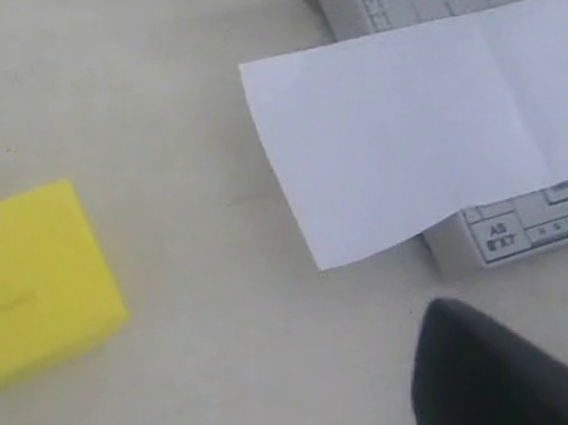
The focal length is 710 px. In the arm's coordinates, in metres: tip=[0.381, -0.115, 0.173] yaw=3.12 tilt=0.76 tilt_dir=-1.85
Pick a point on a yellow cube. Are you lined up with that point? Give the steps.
Yellow cube: at (27, 296)
Spot straight below the gripper: (57, 419)
Error right in the picture ~ -0.021 m
Error up in the picture ~ 0.039 m
Picture right, in the arm's axes = (cos(yaw), sin(yaw)) = (cos(3.12), sin(3.12)) = (-1.000, 0.022)
Picture up, in the arm's axes = (-sin(yaw), cos(yaw)) = (-0.022, -1.000)
Move = error right * picture right + error up * picture up = -0.021 * (-1.000, 0.022) + 0.039 * (-0.022, -1.000) = (0.020, -0.039) m
Target = tip + move = (0.381, -0.115) + (0.020, -0.039) = (0.401, -0.154) m
Length of the move = sqrt(0.020**2 + (-0.039)**2) = 0.044 m
Lined up (within 0.02 m)? 0.044 >= 0.02, so no
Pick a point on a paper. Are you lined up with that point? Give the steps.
Paper: at (394, 130)
Spot straight below the gripper: (57, 419)
Error right in the picture ~ 0.154 m
Error up in the picture ~ 0.142 m
Picture right, in the arm's axes = (cos(yaw), sin(yaw)) = (cos(3.12), sin(3.12)) = (-1.000, 0.022)
Picture up, in the arm's axes = (-sin(yaw), cos(yaw)) = (-0.022, -1.000)
Move = error right * picture right + error up * picture up = 0.154 * (-1.000, 0.022) + 0.142 * (-0.022, -1.000) = (-0.157, -0.139) m
Target = tip + move = (0.381, -0.115) + (-0.157, -0.139) = (0.224, -0.254) m
Length of the move = sqrt((-0.157)**2 + (-0.139)**2) = 0.210 m
Lined up (within 0.02 m)? 0.210 >= 0.02, so no
